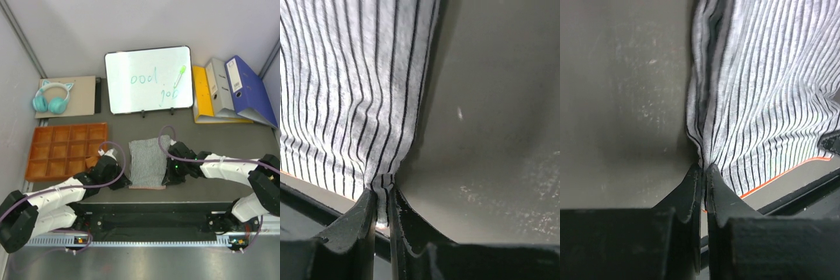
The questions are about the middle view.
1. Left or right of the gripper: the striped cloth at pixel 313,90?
left
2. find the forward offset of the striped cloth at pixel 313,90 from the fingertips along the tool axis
3.3 centimeters
